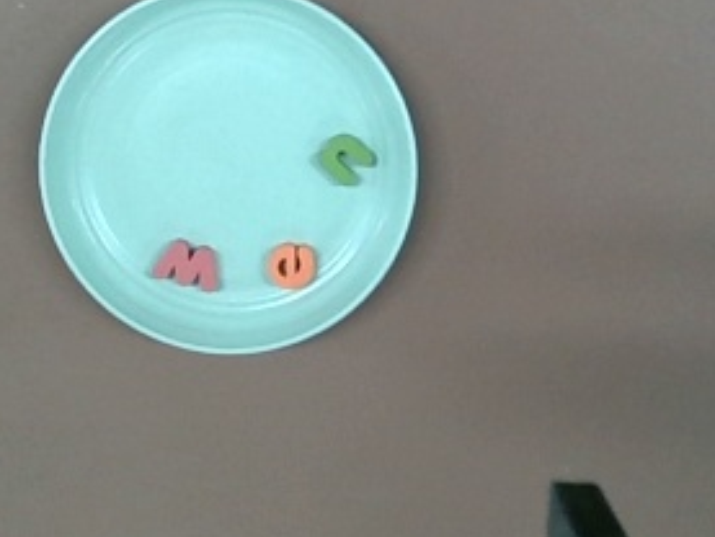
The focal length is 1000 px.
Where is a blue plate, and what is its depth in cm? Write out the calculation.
Location: (194, 117)
Edges: (40, 167), (416, 167)
Span in pixels = 416 - 40 = 376 px
True span ≈ 19.8 cm
Distance from the camera = focal length × true span / span in pixels = 1000 × 19.8 / 376 = 52.7 cm
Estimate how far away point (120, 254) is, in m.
0.548
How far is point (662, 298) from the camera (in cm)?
55.3
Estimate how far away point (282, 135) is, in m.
0.539
